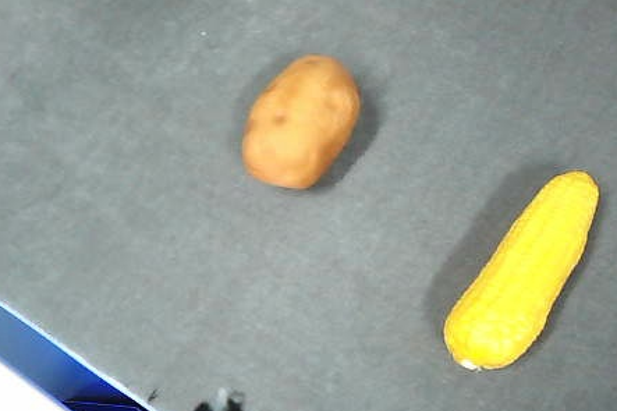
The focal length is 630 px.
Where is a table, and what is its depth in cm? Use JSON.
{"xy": [113, 173], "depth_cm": 45.2}
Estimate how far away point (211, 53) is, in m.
0.468
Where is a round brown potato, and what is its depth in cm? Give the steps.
Location: (302, 120)
Edge pixels: (262, 180), (340, 63)
Size in the image = sqrt((340 - 262)^2 + (180 - 63)^2) = 141 px
Actual size ≈ 8.7 cm
Depth = focal length * actual size / size in the image = 630 * 8.7 / 141 = 38.9 cm
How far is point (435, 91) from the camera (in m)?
0.429
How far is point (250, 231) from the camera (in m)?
0.423
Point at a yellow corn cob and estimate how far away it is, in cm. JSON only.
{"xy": [525, 272], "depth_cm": 34.3}
